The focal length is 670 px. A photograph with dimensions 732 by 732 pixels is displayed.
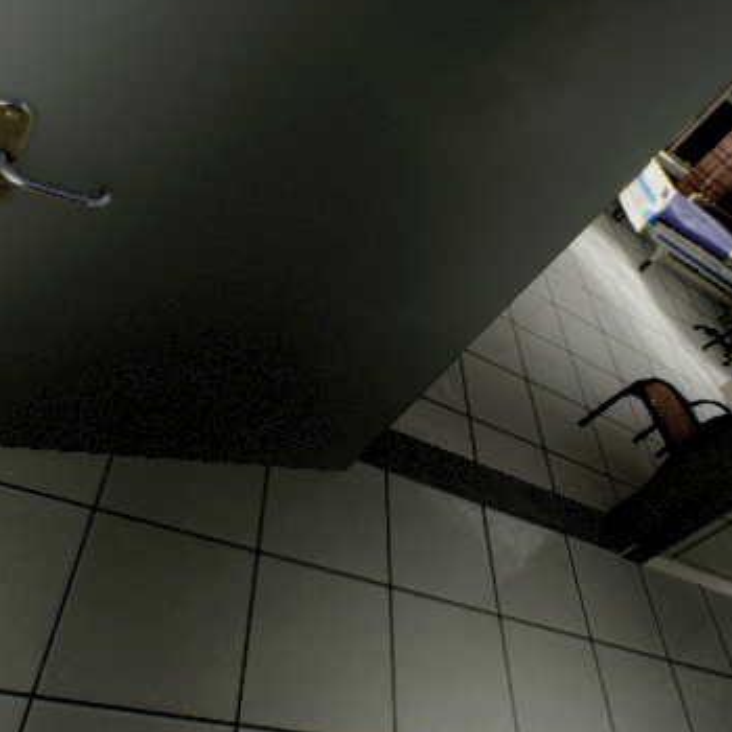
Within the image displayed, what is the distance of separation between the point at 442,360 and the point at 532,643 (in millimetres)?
1235

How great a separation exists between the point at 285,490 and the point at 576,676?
1.35 metres

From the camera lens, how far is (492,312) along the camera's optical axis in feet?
6.50

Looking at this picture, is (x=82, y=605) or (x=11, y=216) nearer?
(x=11, y=216)

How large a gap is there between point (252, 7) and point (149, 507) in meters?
1.46

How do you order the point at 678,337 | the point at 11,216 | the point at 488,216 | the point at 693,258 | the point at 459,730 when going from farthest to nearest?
the point at 693,258
the point at 678,337
the point at 459,730
the point at 488,216
the point at 11,216

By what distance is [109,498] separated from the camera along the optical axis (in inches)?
80.1

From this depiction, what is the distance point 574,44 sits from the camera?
1323mm

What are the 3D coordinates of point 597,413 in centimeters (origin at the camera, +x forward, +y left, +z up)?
(371, -133, -27)

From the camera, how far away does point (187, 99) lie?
1.25 metres

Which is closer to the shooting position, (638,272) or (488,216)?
(488,216)

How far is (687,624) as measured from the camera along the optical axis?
10.4 ft

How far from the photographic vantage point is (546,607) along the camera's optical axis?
2.72m

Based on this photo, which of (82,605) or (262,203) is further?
(82,605)

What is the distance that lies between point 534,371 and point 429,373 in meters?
1.93

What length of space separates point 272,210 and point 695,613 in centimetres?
303

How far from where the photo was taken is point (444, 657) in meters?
2.30

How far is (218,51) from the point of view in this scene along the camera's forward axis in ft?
3.91

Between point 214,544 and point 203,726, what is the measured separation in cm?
50

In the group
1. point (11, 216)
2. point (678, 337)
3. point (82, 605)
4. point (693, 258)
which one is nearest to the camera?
point (11, 216)

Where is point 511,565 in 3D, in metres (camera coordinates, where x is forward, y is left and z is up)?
(2.76, -0.62, -0.83)

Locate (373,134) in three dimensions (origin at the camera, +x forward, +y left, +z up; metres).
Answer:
(1.39, -0.02, 0.49)

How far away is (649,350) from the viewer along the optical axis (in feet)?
17.0
